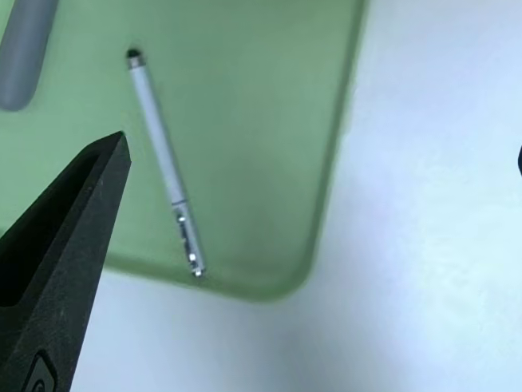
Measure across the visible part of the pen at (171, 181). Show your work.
Physical span ≈ 14.3 cm
Edge pixels: (131, 49), (201, 276)
Apparent span = √((201 − 131)² + (276 − 49)²) = 238 px
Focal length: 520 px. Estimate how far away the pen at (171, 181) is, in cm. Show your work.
Distance from the camera = focal length × physical span / apparent span = 520 × 14.3 / 238 = 31.2 cm
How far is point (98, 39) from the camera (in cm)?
30.1
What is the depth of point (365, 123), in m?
0.299
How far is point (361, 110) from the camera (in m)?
0.298
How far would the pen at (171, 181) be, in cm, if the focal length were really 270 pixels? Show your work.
Distance from the camera = focal length × physical span / apparent span = 270 × 14.3 / 238 = 16.2 cm
